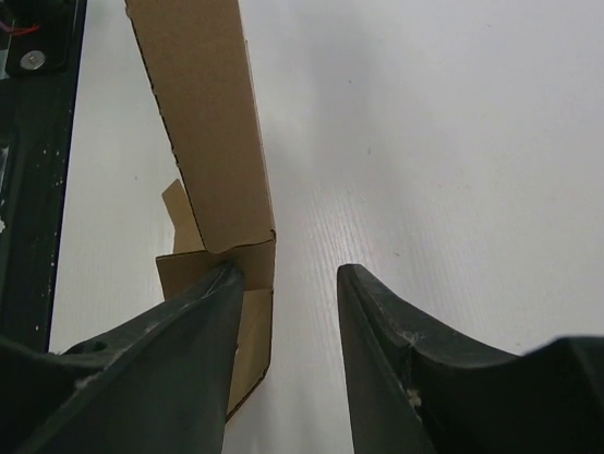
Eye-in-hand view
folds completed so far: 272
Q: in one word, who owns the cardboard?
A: unknown
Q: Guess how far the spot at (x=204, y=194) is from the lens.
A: Depth: 114mm.
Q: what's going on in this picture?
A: a black two-fingered gripper is over a pale surface, with a folded piece of brown cardboard by its left finger and some dark equipment along the left edge.
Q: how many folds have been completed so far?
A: 272 folds
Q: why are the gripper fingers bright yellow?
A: they aren't yellow, the gripper fingers are black.
